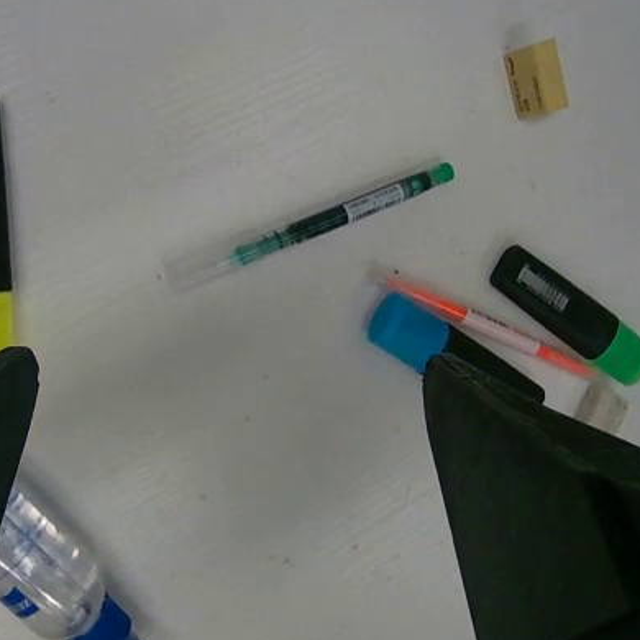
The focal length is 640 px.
<question>If the wrist turned the camera toward the beige eraser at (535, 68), would it be turning left or right? Return JSON.</question>
<answer>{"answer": "right"}</answer>
<question>After flipping this image so top swaps with bottom, is the beige eraser on the right or left? Return JSON.</question>
<answer>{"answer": "right"}</answer>
